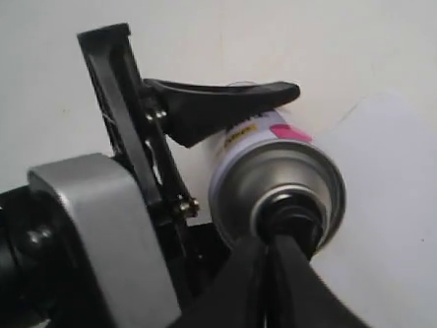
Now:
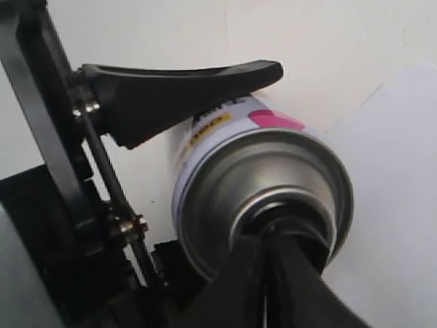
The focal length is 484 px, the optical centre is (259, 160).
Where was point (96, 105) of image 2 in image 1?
[164, 113]
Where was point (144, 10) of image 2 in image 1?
[143, 31]
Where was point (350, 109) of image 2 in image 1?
[333, 122]
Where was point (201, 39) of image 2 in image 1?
[199, 59]
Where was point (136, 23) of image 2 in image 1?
[136, 42]
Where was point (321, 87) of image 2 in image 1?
[308, 103]
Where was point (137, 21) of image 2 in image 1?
[137, 40]
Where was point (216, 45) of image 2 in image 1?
[213, 65]
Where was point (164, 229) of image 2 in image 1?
hidden
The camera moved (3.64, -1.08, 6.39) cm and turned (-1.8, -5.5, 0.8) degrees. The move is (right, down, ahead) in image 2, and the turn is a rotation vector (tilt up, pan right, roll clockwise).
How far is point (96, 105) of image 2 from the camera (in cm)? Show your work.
Same point in image 1: (164, 113)
Lens distortion: small
Corrected for the turn = (164, 113) rotated by (1.8, 5.5, -0.8) degrees = (211, 99)
Disparity in x = 211 - 96 = 115 px
Pixels from centre = 211 - 259 = -48 px
Depth = (focal length * move right - pixels from centre * move ahead) / disparity = (484 * 3.64 - (-48) * 6.39) / 115 = (1761.76 - (-306.72)) / 115 = 2068.48 / 115 = 18.0 cm
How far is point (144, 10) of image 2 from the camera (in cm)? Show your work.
Same point in image 1: (143, 31)
Lens distortion: small
Corrected for the turn = (143, 31) rotated by (1.8, 5.5, -0.8) degrees = (189, 18)
Disparity in x = 189 - 144 = 45 px
Pixels from centre = 189 - 259 = -70 px
Depth = (focal length * move right - pixels from centre * move ahead) / disparity = (484 * 3.64 - (-70) * 6.39) / 45 = (1761.76 - (-447.3)) / 45 = 2209.06 / 45 = 49.1 cm
